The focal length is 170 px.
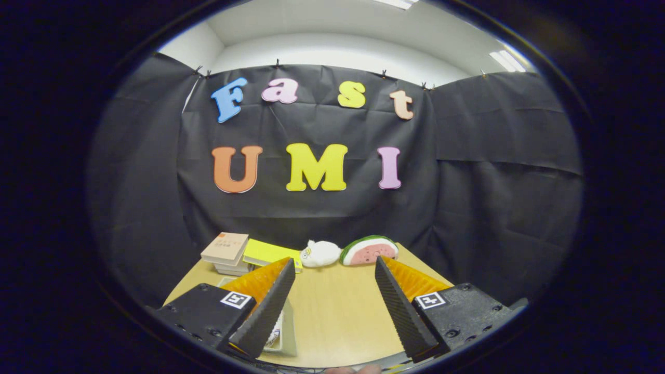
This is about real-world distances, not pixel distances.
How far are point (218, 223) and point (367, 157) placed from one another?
1.01 m

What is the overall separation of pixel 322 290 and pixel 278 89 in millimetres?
1213

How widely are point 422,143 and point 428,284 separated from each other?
3.940 feet

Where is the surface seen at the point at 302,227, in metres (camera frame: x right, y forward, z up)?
(-0.199, 0.926, -0.238)

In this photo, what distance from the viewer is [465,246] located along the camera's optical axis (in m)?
0.79

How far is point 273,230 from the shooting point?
0.89 m

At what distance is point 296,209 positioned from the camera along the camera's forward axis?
2.997ft

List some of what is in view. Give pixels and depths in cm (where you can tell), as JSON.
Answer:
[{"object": "storage box", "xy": [284, 332]}, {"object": "watermelon-slice plush", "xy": [369, 250], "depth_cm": 70.8}, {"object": "small white plush toy", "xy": [320, 253], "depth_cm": 68.6}, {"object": "light wooden table", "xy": [337, 311], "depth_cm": 39.9}, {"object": "black cloth wall", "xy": [493, 208]}]

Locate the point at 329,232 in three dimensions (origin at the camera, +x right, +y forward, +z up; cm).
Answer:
(-4.9, 96.4, -28.5)

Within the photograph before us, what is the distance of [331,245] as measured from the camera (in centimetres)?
73.1

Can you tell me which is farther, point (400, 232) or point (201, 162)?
point (400, 232)

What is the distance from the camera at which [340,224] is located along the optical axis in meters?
0.97

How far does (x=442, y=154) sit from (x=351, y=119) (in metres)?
0.71

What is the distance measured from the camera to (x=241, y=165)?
2.688 feet

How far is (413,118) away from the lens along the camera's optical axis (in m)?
1.01

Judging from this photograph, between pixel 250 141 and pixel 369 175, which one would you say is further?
pixel 369 175

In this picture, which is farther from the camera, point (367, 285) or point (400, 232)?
point (400, 232)

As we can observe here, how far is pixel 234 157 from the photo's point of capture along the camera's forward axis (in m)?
0.80
